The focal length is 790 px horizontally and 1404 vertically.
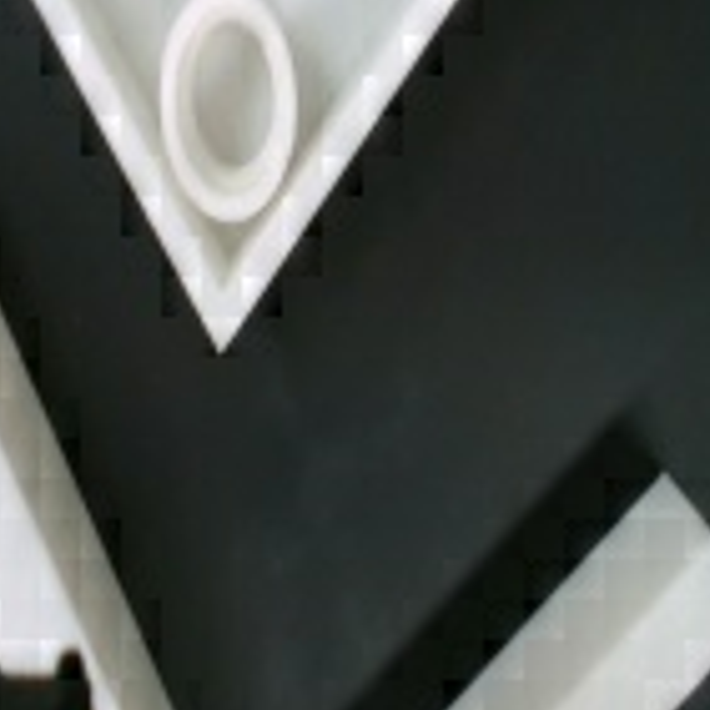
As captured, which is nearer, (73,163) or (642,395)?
(73,163)

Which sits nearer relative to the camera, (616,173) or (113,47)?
(113,47)

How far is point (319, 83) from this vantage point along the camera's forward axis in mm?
217

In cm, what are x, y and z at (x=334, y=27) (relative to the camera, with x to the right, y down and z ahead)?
(-0.5, -5.0, 21.5)

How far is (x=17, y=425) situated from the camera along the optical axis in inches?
8.27

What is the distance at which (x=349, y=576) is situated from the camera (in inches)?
9.55

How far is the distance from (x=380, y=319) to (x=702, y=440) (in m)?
0.11

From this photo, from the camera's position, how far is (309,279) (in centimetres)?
22.8

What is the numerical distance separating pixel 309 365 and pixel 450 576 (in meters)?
0.06

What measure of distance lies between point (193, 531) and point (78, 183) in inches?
2.53

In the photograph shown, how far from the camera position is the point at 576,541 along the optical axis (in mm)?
250

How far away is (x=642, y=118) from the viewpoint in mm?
234

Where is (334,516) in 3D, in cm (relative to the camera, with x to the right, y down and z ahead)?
(-0.6, 2.7, 23.9)

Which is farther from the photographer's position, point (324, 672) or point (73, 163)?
point (324, 672)

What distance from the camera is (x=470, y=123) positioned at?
228mm

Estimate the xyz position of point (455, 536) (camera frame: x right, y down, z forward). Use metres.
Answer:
(0.031, 0.031, 0.245)

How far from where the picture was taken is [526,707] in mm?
231

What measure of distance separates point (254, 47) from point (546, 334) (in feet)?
0.33

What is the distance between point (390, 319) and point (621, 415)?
0.07 meters

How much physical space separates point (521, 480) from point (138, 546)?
0.377 ft

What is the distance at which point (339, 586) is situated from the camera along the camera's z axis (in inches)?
9.55
